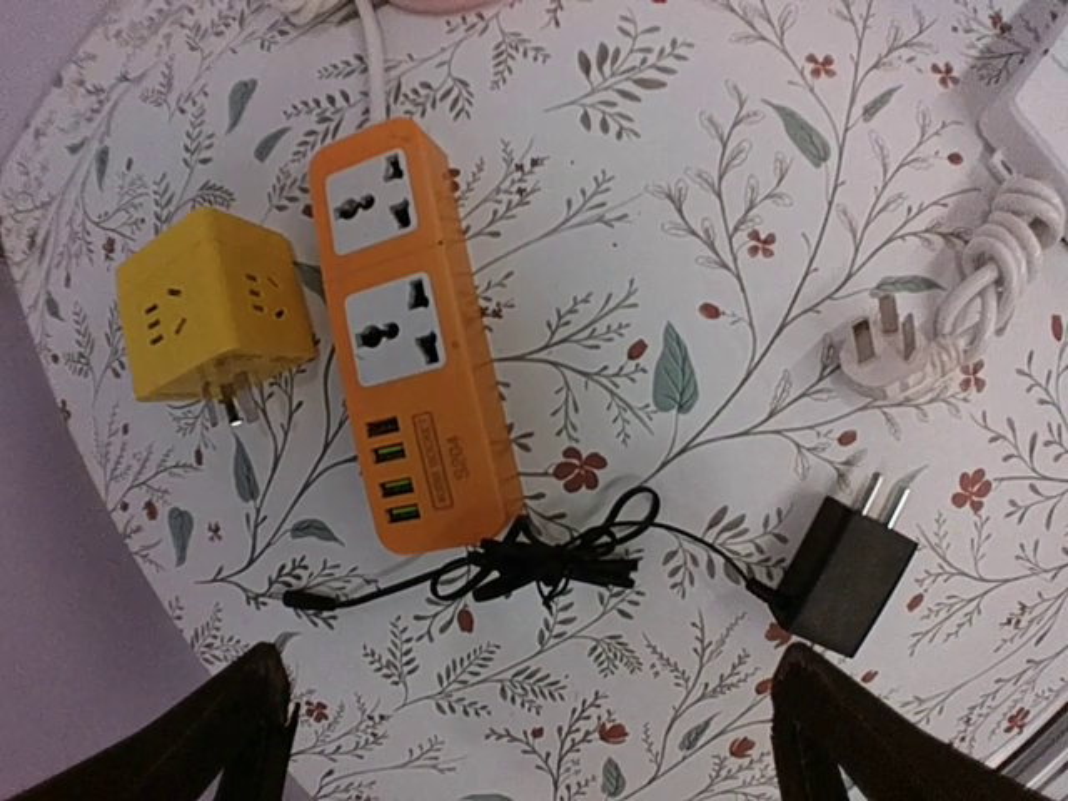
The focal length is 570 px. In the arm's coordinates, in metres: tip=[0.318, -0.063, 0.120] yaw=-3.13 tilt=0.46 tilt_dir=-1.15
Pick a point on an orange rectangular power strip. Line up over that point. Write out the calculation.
Orange rectangular power strip: pixel (403, 296)
Going straight down, the gripper lands at: (587, 536)
Error right in the image ≈ -0.063 m
Error up in the image ≈ 0.084 m
Image right, in the arm's axes = (cos(yaw), sin(yaw)) = (cos(-3.13), sin(-3.13)) = (-1.000, -0.012)
Image up, in the arm's axes = (-sin(yaw), cos(yaw)) = (0.012, -1.000)
Move = error right · image right + error up · image up = -0.063 · (-1.000, -0.012) + 0.084 · (0.012, -1.000) = (0.064, -0.083) m
Goal = tip + move = (0.318, -0.063) + (0.064, -0.083) = (0.382, -0.146) m
Distance to move = √(0.064² + (-0.083)²) = 0.105 m
Lined up before the move (within 0.02 m)? 0.105 ≥ 0.02, so no
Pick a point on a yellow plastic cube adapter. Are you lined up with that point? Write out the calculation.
Yellow plastic cube adapter: pixel (212, 312)
Going straight down, the gripper lands at: (587, 536)
Error right in the image ≈ -0.126 m
Error up in the image ≈ 0.078 m
Image right, in the arm's axes = (cos(yaw), sin(yaw)) = (cos(-3.13), sin(-3.13)) = (-1.000, -0.012)
Image up, in the arm's axes = (-sin(yaw), cos(yaw)) = (0.012, -1.000)
Move = error right · image right + error up · image up = -0.126 · (-1.000, -0.012) + 0.078 · (0.012, -1.000) = (0.127, -0.076) m
Goal = tip + move = (0.318, -0.063) + (0.127, -0.076) = (0.445, -0.139) m
Distance to move = √(0.127² + (-0.076)²) = 0.148 m
Lined up (within 0.02 m)? 0.148 ≥ 0.02, so no
